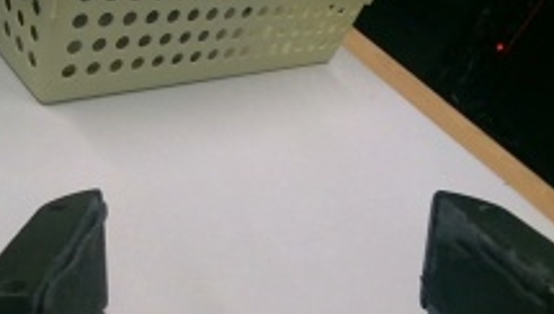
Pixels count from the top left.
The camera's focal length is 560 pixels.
**Question:** depth from camera for the basket at pixel (189, 27)
(in inches) Use a full sentence.
**Answer:** The range from the camera to the basket at pixel (189, 27) is 13.3 inches.

**Question:** How far from the camera would you say the point at (297, 171) is? (in inches) Use a full sentence.
**Answer:** The distance between the lens and the point at (297, 171) is 13.7 inches.

**Question:** Distance of the point at (418, 47) from the lens? (in inches) Use a full sentence.
**Answer:** Relative to the camera, the point at (418, 47) sits at a depth of 70.3 inches.

**Question:** What's the z-distance of the point at (452, 181) from the camera? (in inches) Use a full sentence.
**Answer:** The estimated depth of the point at (452, 181) from the camera is 16.3 inches.

**Question:** Which is farther out, the point at (19, 145) or the point at (529, 63)? Use a full sentence.
**Answer:** Of the point at (19, 145) and the point at (529, 63), the camera is farther from the point at (529, 63).

**Question:** distance the point at (39, 310) and the basket at pixel (189, 27)
(in inches) Use a full sentence.
**Answer:** The real-world distance between the point at (39, 310) and the basket at pixel (189, 27) is approximately 11.4 inches.

**Question:** depth check: the point at (235, 52) vs the point at (39, 310), which is farther
Use a full sentence.
**Answer:** For the point at (235, 52) versus the point at (39, 310), the deeper object is the point at (235, 52).

**Question:** how far away is the point at (418, 47) from the point at (529, 63)
(in inches) Use a full sentence.
**Answer:** The straight-line distance between the point at (529, 63) and the point at (418, 47) is 16.0 inches.

